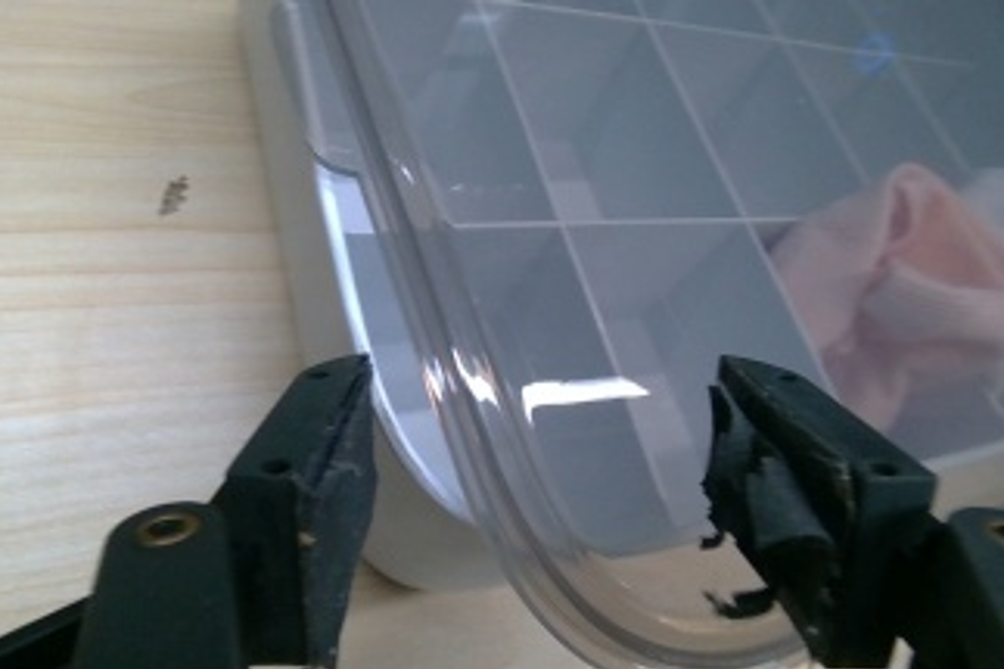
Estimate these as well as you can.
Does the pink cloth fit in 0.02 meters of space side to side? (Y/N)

N

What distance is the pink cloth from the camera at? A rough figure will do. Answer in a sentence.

From the viewpoint of this photo, the pink cloth is 0.17 meters away.

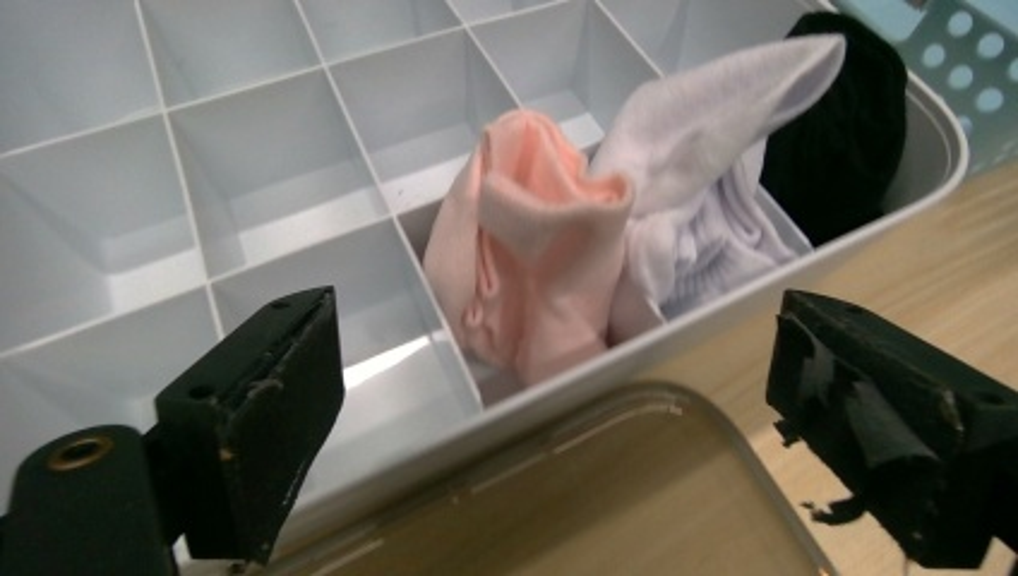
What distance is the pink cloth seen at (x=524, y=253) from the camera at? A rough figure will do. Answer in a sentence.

From the viewpoint of this photo, the pink cloth seen at (x=524, y=253) is 0.15 meters away.

